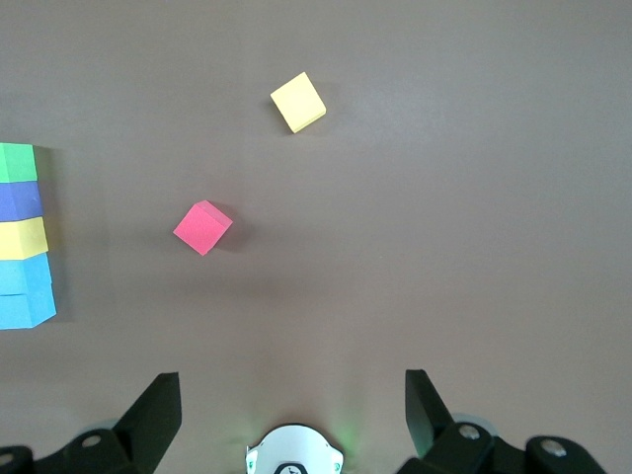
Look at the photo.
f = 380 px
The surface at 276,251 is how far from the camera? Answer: 0.670 metres.
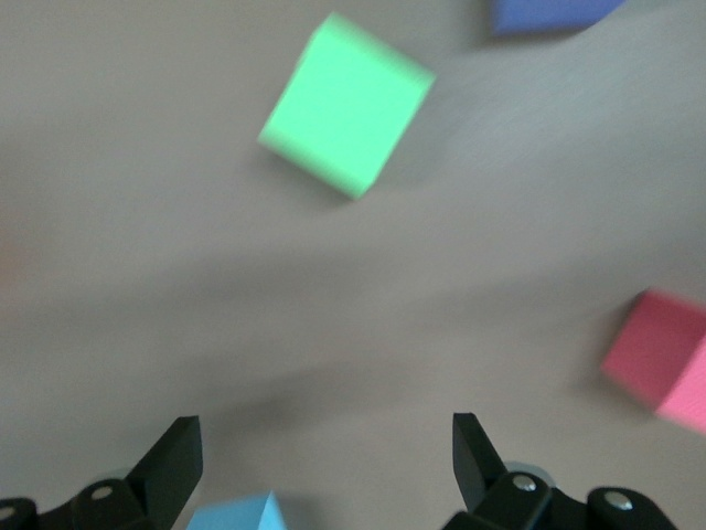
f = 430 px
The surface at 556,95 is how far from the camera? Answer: 0.259 metres.
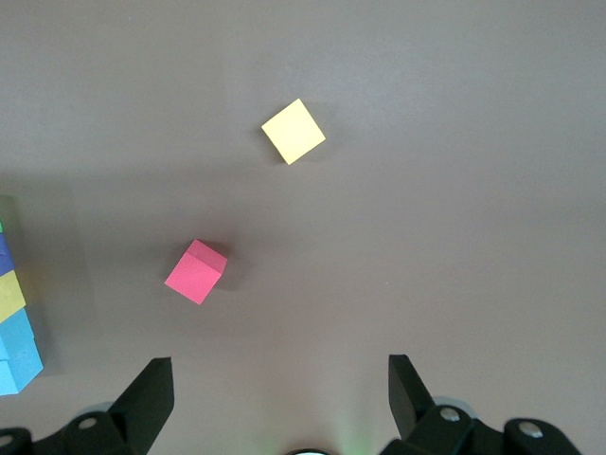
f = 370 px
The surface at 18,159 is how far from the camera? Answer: 0.523 metres.
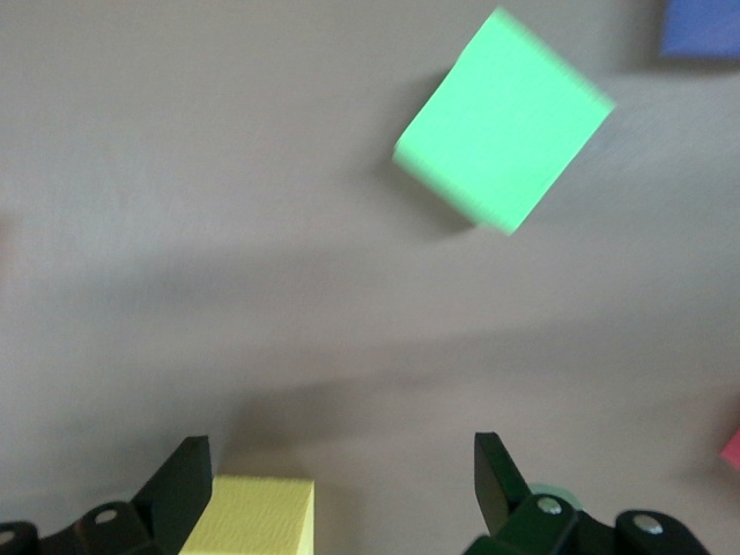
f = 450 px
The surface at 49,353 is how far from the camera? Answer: 0.255 metres.
